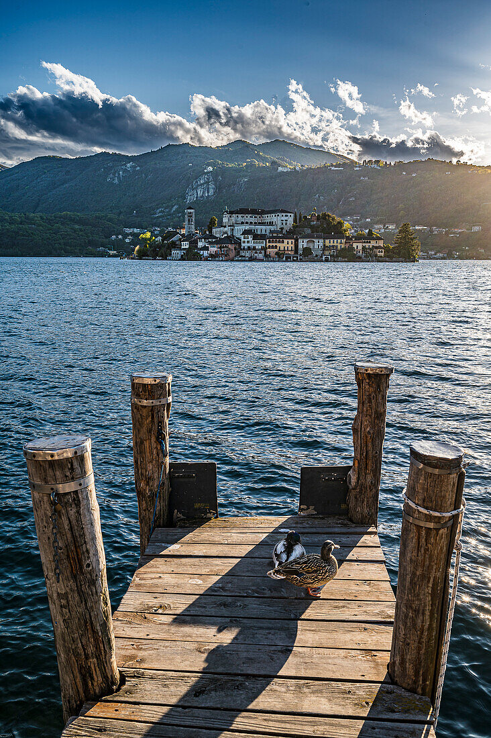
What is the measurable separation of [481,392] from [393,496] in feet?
35.5

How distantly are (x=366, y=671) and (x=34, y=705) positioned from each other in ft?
15.8

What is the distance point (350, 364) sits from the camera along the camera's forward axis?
2469 centimetres

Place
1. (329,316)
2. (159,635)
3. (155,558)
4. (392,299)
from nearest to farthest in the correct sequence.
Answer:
(159,635) < (155,558) < (329,316) < (392,299)

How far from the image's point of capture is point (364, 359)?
24.7m

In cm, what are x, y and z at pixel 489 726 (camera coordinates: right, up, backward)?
(302, -442, -590)

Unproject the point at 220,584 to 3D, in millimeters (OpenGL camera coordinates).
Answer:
(-284, -2432, -5383)

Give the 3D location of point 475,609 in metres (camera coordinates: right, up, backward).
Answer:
(3.85, -4.03, -8.00)

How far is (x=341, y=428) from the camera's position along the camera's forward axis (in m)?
15.7

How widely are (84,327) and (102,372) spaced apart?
15284 millimetres

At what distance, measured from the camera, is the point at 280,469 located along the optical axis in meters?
12.9

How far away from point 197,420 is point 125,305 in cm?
3774

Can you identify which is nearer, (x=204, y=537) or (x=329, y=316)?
(x=204, y=537)

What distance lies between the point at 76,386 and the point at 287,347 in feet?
43.1

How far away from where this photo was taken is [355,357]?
2606 centimetres

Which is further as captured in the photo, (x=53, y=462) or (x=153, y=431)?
(x=153, y=431)

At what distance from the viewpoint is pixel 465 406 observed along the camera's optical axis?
18141 mm

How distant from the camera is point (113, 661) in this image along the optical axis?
12.7 ft

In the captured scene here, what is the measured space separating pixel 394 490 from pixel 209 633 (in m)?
8.28

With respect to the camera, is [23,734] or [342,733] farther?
[23,734]

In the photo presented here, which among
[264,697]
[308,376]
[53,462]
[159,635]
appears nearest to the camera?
[53,462]

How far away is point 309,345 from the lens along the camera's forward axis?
29.2 m

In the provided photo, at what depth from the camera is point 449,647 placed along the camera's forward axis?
7.28 meters
